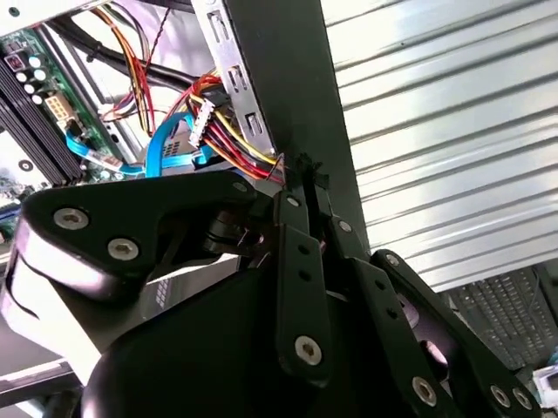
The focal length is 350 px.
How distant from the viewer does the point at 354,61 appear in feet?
1.042

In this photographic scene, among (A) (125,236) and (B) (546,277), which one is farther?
(B) (546,277)

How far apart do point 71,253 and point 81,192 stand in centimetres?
1.8

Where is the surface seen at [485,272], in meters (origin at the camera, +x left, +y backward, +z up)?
(-0.305, -0.503, -0.096)

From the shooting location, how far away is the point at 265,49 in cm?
14.5

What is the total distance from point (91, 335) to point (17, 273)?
0.072 feet

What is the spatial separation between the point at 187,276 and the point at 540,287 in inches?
22.93

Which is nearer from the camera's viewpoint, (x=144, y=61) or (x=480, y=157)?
(x=144, y=61)

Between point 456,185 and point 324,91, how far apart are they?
1.051 ft

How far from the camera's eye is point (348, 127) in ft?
1.172

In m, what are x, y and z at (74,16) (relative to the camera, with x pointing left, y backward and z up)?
(0.159, -0.266, 0.149)

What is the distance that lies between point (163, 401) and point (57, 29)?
0.791 ft

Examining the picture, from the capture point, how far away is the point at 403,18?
30.0cm

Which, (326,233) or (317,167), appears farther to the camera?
(317,167)

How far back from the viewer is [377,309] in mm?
84

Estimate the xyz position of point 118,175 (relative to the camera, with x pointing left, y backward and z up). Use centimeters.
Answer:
(15.4, -33.3, 3.1)

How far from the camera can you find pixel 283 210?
112mm

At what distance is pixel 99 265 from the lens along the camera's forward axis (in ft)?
0.210

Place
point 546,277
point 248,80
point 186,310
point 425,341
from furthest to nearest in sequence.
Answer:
point 546,277 → point 248,80 → point 425,341 → point 186,310

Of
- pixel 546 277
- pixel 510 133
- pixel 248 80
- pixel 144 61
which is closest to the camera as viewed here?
pixel 248 80

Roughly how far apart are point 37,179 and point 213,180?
0.308m

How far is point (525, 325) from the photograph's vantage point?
629mm

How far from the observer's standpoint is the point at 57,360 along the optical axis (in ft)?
0.841
